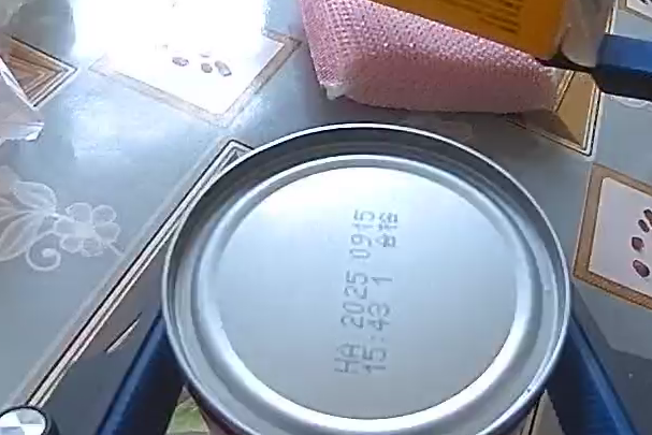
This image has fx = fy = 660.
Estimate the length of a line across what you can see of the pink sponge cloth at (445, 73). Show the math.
True size ≈ 10.9 cm
Opposite edges: (308, 36), (552, 102)
Size in the image = √((552 - 308)² + (102 - 36)²) = 253 px
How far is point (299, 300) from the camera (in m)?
0.093
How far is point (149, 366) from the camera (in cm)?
9.0
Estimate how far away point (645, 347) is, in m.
0.213
